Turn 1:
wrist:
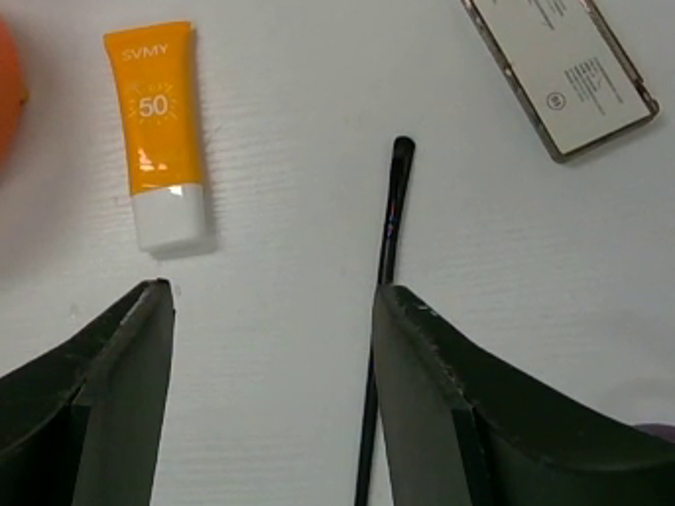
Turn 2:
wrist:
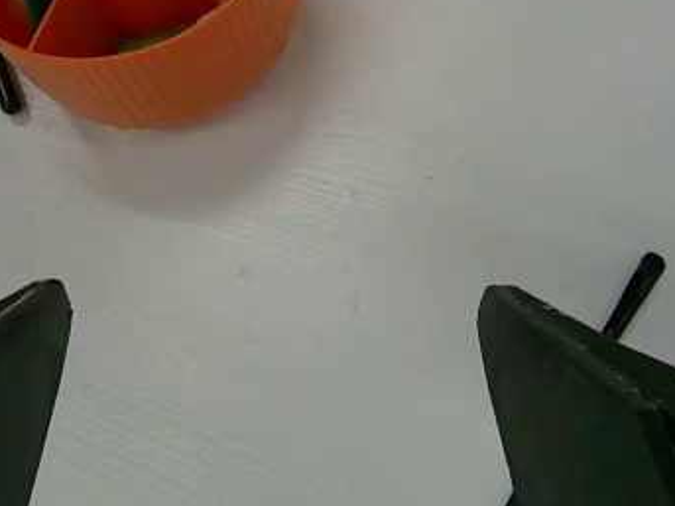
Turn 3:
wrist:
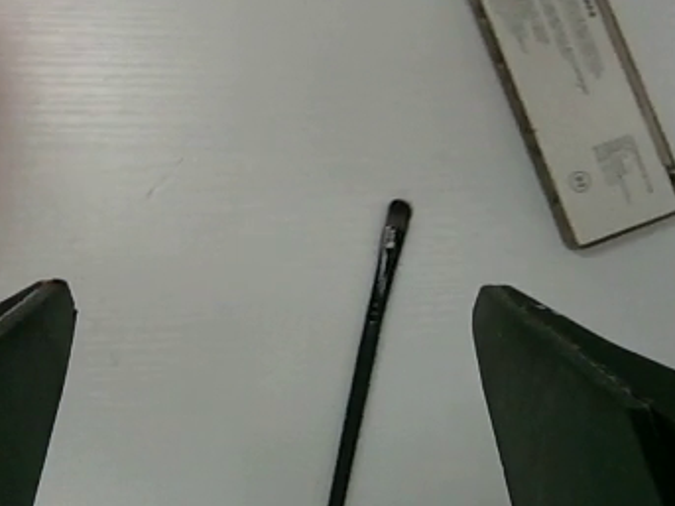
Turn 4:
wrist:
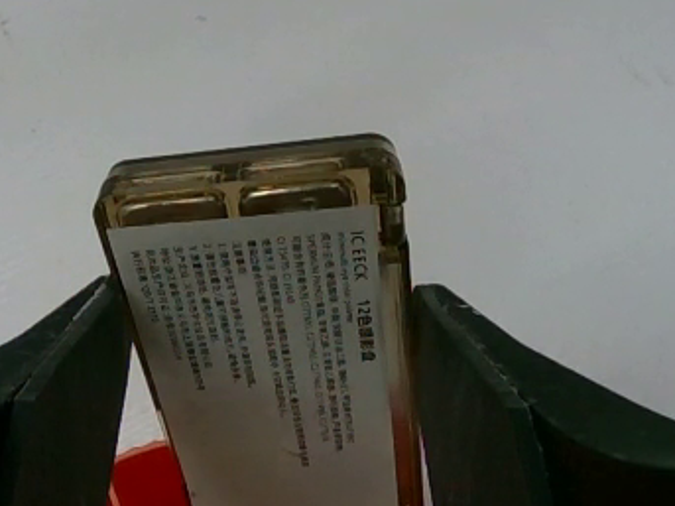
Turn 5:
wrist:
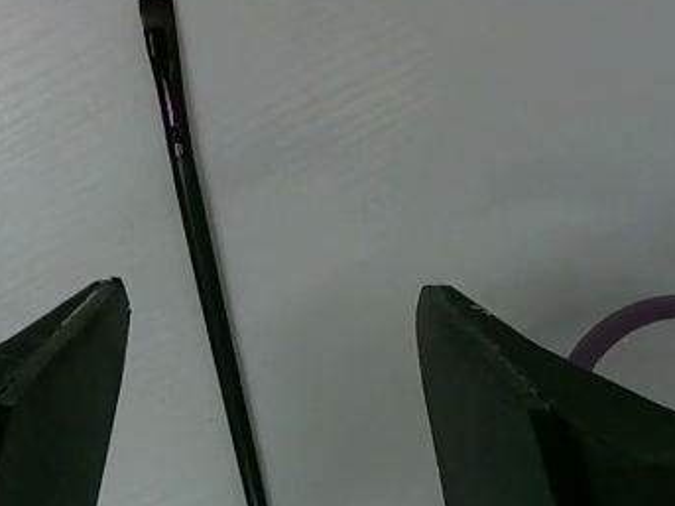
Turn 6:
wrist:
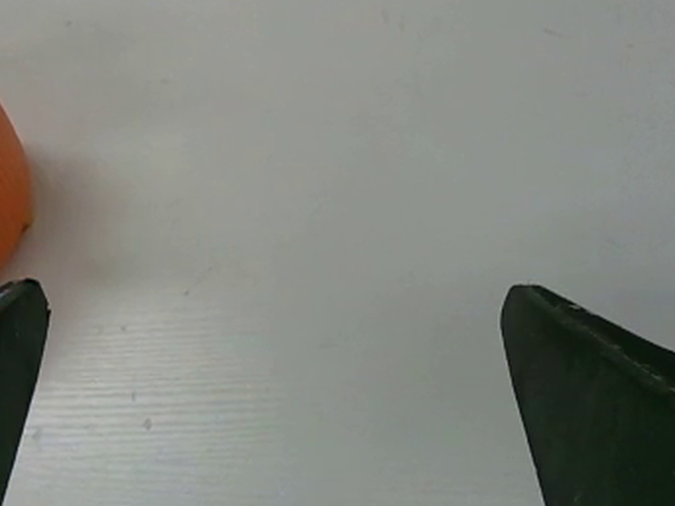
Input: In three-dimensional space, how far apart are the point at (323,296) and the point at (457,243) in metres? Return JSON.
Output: {"value_m": 0.074}
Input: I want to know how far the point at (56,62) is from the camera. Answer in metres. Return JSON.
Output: {"value_m": 0.463}
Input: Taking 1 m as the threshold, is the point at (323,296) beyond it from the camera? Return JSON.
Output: {"value": false}
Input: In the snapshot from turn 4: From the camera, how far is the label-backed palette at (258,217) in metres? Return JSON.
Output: {"value_m": 0.128}
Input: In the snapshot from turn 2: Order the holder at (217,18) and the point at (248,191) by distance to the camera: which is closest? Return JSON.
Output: {"value": "holder at (217,18)"}
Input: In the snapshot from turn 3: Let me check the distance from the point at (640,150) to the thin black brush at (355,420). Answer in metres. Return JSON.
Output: {"value_m": 0.158}
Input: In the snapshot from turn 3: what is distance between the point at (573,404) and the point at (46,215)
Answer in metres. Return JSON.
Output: {"value_m": 0.254}
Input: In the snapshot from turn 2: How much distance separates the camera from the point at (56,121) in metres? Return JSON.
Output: {"value_m": 0.377}
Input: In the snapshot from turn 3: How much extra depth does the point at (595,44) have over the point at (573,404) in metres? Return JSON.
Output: {"value_m": 0.218}
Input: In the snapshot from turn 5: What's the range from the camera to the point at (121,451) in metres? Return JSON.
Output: {"value_m": 0.234}
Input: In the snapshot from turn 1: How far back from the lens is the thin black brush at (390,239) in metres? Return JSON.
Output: {"value_m": 0.367}
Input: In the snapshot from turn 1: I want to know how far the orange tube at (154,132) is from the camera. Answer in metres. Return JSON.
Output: {"value_m": 0.366}
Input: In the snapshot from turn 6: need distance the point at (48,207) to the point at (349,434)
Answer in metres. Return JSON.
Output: {"value_m": 0.203}
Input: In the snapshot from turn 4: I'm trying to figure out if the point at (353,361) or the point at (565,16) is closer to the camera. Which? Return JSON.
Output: {"value": "point at (353,361)"}
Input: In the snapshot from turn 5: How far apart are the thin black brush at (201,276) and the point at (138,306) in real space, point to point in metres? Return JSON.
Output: {"value_m": 0.021}
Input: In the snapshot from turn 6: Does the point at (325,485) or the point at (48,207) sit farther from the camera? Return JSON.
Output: {"value": "point at (48,207)"}
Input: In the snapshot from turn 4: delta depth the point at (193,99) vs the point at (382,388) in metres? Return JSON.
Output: {"value_m": 0.205}
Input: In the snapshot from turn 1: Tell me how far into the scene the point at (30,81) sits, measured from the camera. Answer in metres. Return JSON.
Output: {"value_m": 0.392}
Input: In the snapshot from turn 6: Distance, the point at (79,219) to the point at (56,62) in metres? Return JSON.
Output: {"value_m": 0.118}
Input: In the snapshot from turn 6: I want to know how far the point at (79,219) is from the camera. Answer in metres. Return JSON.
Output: {"value_m": 0.412}
